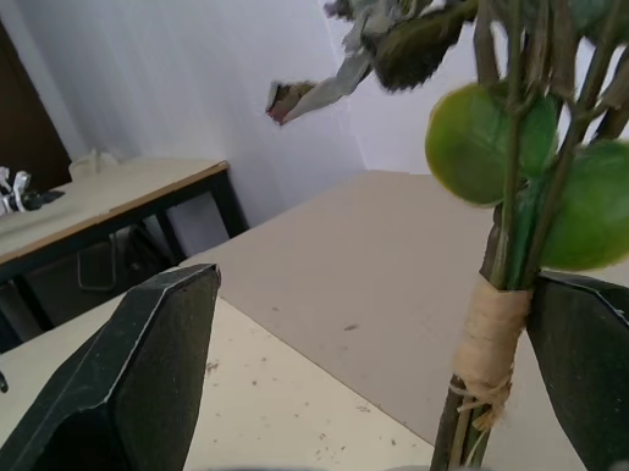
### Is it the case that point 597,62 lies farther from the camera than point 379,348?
Nope.

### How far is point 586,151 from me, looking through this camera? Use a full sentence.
Seen from the camera, point 586,151 lies at a depth of 83 mm.

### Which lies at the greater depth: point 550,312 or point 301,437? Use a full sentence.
Comparing how far point 550,312 and point 301,437 are from the camera, the farther is point 301,437.

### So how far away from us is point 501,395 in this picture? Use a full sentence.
In this image, the depth of point 501,395 is roughly 101 mm.

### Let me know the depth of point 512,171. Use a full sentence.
The camera is separated from point 512,171 by 85 mm.

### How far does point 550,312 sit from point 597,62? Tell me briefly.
Straight-line distance, point 597,62 to point 550,312: 46 mm.

